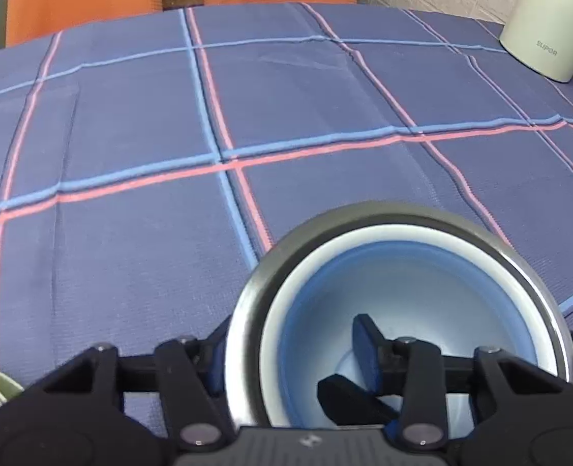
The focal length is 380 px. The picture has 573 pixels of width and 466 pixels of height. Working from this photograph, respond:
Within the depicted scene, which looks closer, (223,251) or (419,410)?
(419,410)

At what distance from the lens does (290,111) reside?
0.886 feet

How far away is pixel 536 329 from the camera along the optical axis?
0.398 ft

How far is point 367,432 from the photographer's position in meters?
0.062

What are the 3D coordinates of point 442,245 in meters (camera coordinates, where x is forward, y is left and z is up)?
(0.145, -0.063, -0.005)

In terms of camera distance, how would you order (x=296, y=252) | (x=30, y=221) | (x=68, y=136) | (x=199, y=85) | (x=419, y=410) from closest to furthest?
(x=419, y=410), (x=296, y=252), (x=30, y=221), (x=68, y=136), (x=199, y=85)

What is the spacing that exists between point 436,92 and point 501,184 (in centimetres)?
12.0

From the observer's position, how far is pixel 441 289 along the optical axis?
5.88 inches

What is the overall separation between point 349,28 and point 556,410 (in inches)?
16.77

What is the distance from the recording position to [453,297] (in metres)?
0.148

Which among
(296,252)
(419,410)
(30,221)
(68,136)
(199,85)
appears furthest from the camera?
(199,85)

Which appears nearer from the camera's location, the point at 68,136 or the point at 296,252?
the point at 296,252

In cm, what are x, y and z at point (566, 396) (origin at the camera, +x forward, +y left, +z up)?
(6.0, -6.0, -3.6)

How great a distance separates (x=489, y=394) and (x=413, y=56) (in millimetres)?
379

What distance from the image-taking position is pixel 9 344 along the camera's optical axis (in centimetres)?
14.5

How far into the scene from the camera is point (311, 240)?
0.139 meters

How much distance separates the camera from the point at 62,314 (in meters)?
0.159

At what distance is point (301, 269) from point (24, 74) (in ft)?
1.151

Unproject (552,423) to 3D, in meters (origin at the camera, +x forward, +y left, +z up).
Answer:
(0.053, -0.051, -0.037)

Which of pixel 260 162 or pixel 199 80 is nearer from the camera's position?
pixel 260 162

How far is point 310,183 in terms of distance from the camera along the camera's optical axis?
22.8cm

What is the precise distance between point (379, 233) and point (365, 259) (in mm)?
11

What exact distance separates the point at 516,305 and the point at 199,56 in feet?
1.027
